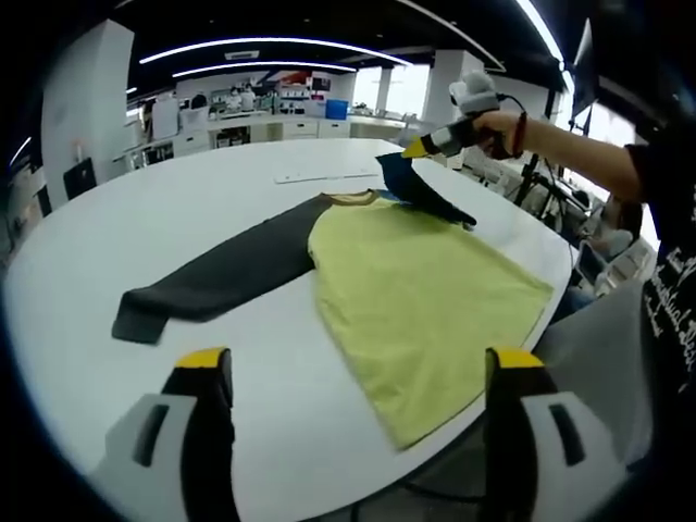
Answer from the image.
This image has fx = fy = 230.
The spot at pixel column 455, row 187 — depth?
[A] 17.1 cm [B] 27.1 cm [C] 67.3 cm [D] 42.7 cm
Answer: [C]
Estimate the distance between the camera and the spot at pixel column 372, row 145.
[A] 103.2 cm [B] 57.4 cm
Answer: [A]
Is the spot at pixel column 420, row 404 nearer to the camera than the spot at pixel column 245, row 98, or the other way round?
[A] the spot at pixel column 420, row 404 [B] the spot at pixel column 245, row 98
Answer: [A]
